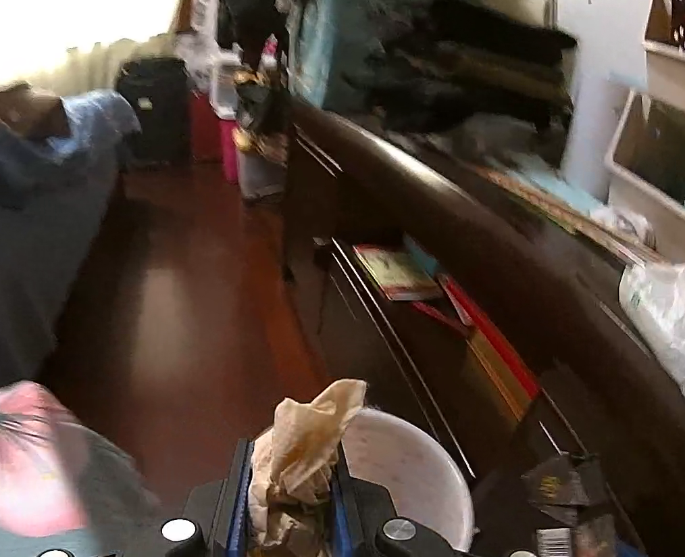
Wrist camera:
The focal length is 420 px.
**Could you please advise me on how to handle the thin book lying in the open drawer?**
Lift it out gently by its edges so that the cover and pages don't bend.

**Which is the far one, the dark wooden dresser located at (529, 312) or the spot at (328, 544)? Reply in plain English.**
I'd go with the dark wooden dresser located at (529, 312).

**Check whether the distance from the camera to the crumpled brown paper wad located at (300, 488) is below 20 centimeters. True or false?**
True

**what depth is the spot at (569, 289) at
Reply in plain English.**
Estimated at 30.2 centimeters.

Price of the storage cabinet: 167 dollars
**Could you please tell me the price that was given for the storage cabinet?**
The storage cabinet's price was given as 167 dollars.

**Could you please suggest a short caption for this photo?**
Gripper at work in a cluttered room

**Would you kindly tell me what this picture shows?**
It shows a gripper holding a crumpled piece of brown paper above a white round container, in a cluttered room with a reddish-brown floor and dark wooden furniture with an open drawer.

